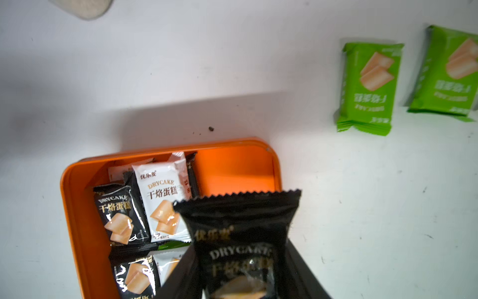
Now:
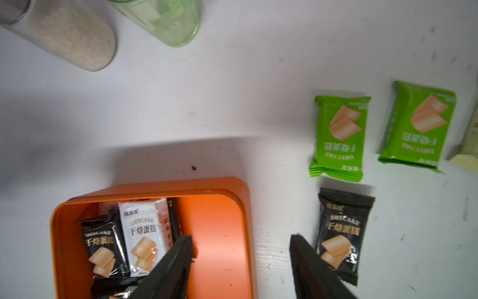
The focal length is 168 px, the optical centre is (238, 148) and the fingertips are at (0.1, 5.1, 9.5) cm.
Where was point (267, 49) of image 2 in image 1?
out of view
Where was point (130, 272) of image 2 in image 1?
[151, 237]
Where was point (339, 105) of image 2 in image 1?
[371, 53]
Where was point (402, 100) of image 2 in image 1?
[438, 44]
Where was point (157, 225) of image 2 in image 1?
[178, 186]
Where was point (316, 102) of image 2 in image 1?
[344, 51]
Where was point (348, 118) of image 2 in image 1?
[380, 67]
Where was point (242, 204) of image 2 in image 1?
[276, 156]
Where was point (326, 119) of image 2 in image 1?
[357, 68]
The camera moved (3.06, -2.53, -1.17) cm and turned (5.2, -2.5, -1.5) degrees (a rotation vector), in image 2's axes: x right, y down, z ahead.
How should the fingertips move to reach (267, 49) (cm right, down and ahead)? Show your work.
In image 1: out of view, so can't triangulate
Depth by eye: about 18.6 cm
Right of the camera: about 3.2 cm
Down from the camera: about -10.2 cm
From the fingertips = (right, down, depth) - fingertips = (3.2, -10.2, 18.6) - (0.1, 5.1, 9.5) = (3.1, -15.3, 9.1) cm
Between the fingers? no
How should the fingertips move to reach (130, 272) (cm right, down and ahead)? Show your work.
In image 1: (151, 237)
Lens distortion: small
Corrected for the turn = (151, 237) rotated by (-5.2, 2.5, 1.5) degrees = (153, 253)
Parallax in x = 153 - 130 = 23 px
Pixels from centre = 153 - 238 = -85 px
Depth = (focal length * move right - pixels from centre * move ahead) / parallax = (168 * 3.06 - (-85) * (-1.17)) / 23 = (514.08 - 99.45) / 23 = 414.63 / 23 = 18.0 cm
Right of the camera: about -11.7 cm
Down from the camera: about 12.4 cm
From the fingertips = (right, down, depth) - fingertips = (-11.7, 12.4, 18.0) - (0.1, 5.1, 9.5) = (-11.8, 7.3, 8.5) cm
Between the fingers? no
